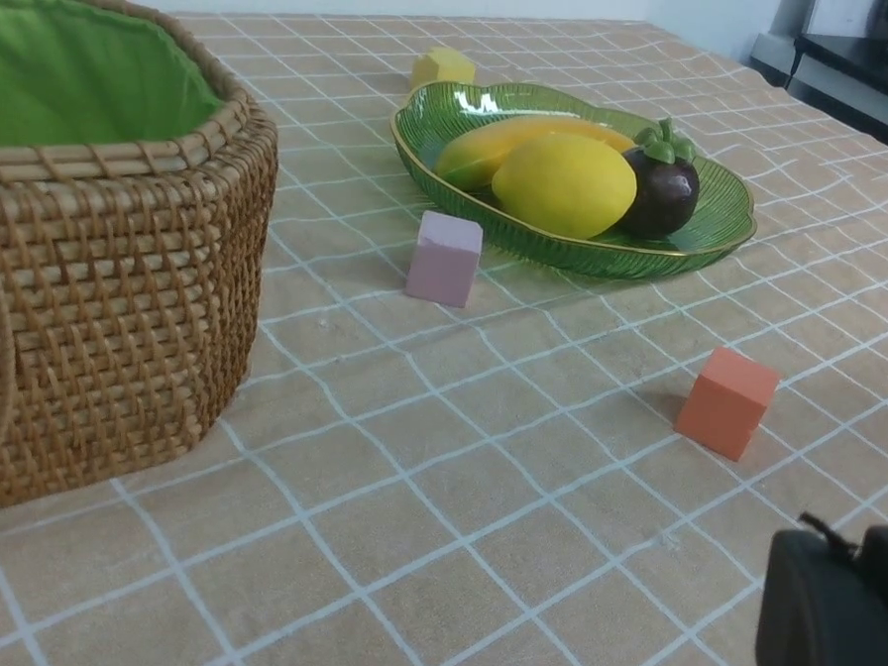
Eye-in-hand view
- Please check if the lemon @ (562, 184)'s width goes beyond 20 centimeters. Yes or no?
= No.
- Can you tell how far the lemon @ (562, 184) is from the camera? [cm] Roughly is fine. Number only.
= 53
